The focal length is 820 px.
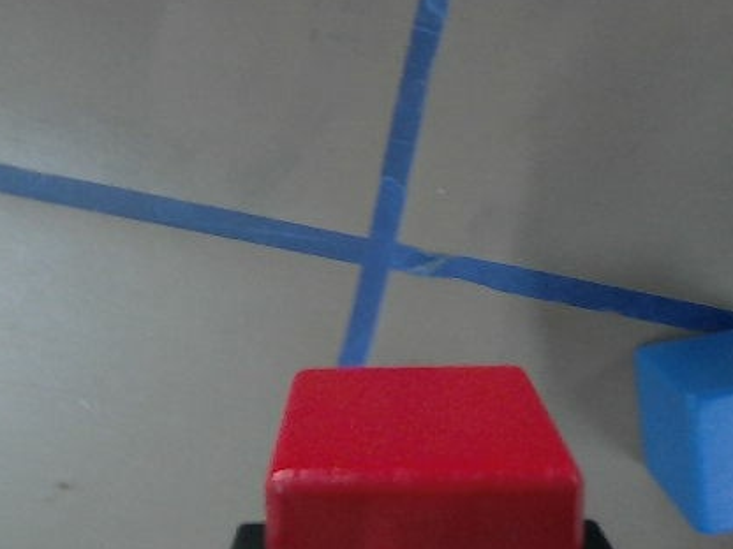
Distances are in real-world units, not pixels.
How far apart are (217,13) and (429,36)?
70 mm

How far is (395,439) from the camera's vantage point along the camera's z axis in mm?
140

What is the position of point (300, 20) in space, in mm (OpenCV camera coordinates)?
(-22, -83, 268)

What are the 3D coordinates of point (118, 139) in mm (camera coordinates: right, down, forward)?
(-83, -45, 274)

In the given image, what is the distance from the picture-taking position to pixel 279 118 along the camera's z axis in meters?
0.274

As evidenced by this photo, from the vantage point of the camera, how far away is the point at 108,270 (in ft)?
0.930

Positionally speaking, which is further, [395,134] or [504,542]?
[395,134]

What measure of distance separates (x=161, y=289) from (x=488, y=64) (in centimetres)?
13.6

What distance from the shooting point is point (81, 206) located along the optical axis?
0.278m

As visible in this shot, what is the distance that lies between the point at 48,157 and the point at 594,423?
0.704ft

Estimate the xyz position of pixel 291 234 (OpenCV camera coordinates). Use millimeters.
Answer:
(-26, -14, 283)

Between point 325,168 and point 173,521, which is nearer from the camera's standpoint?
point 325,168

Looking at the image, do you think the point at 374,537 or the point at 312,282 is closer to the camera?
the point at 374,537

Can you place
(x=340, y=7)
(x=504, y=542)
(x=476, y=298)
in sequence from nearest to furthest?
(x=504, y=542) → (x=340, y=7) → (x=476, y=298)

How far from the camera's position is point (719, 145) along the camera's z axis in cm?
28.2

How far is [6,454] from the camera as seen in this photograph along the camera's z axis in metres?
0.297

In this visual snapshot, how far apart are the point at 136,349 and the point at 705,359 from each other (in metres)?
0.195

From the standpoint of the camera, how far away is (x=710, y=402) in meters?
0.247

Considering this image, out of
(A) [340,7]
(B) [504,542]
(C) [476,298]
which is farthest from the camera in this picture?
(C) [476,298]

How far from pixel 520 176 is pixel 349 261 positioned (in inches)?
2.58

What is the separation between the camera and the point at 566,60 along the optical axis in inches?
10.78

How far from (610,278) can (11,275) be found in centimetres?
20.9

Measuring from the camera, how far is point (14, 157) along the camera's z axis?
274mm
